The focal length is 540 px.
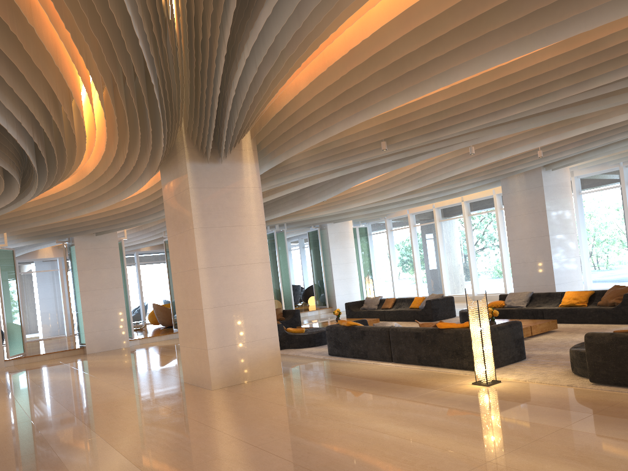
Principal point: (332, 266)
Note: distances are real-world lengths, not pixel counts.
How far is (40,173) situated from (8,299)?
8021 mm

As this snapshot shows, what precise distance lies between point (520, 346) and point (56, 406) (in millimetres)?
7086

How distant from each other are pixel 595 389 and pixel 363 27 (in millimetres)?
4546

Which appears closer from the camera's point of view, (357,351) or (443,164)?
(357,351)

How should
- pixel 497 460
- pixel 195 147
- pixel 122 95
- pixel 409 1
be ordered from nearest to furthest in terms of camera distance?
pixel 497 460 < pixel 409 1 < pixel 122 95 < pixel 195 147

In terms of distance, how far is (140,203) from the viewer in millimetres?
13416

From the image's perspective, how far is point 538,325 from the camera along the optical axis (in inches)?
385

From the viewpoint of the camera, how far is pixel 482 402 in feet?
19.3

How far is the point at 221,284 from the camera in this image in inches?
336

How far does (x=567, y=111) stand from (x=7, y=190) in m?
9.58

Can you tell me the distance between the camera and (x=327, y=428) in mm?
5587

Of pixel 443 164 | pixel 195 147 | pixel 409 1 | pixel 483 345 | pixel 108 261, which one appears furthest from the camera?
pixel 108 261

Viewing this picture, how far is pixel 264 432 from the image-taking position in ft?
18.8

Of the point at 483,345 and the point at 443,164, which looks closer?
the point at 483,345

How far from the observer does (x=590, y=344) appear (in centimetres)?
599

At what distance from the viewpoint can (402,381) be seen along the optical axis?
742cm

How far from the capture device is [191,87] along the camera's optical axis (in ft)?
22.3

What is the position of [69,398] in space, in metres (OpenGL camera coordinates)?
(-4.40, -2.20, -9.08)

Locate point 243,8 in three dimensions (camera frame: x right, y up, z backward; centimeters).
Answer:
(-71, 207, -436)

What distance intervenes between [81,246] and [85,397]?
851 cm

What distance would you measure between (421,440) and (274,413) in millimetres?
2173

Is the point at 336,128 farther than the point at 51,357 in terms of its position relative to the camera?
No

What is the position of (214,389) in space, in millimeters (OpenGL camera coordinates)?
(-1810, -1877, -8352)
